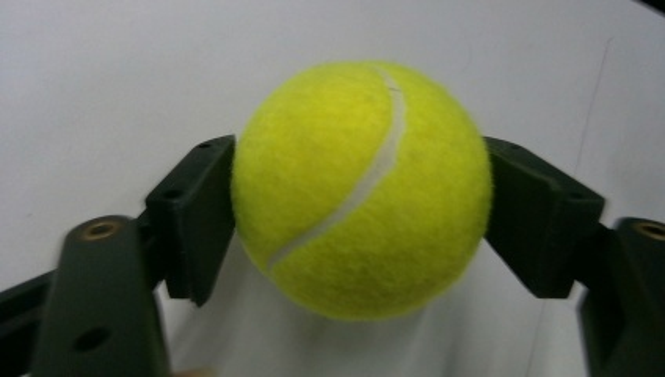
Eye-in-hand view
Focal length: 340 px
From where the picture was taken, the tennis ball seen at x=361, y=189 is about 6.8cm away.
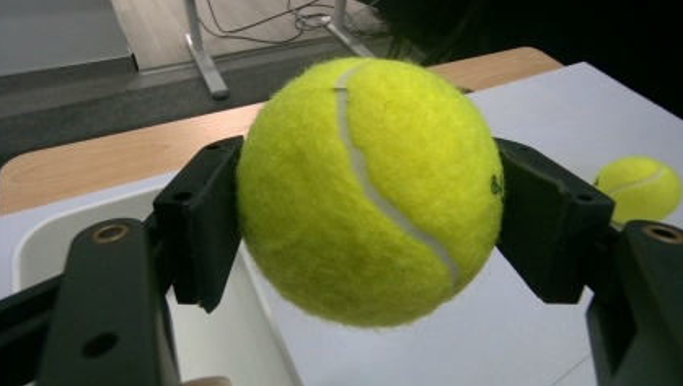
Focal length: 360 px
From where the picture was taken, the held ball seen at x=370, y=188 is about 7.3cm away.
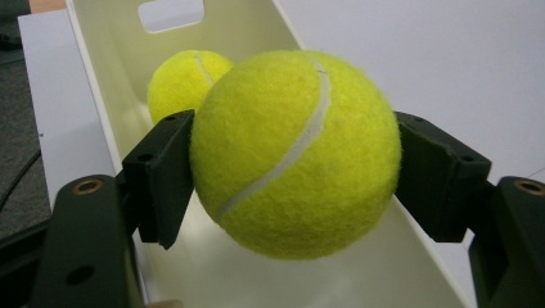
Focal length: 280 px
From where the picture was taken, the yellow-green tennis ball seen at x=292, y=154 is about 7.3cm away.
